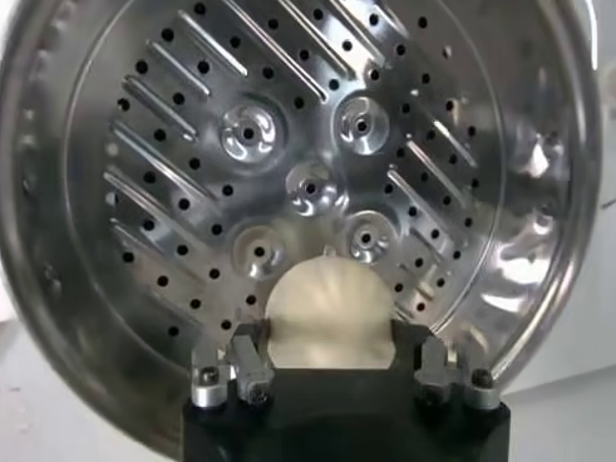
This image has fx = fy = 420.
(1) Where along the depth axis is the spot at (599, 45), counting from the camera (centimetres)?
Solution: 46.7 centimetres
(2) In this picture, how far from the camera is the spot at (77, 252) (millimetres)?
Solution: 227 millimetres
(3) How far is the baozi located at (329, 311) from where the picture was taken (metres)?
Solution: 0.226 metres
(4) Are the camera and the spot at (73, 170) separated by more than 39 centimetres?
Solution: no
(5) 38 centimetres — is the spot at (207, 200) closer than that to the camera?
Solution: yes
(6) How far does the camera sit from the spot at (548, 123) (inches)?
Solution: 9.7 inches
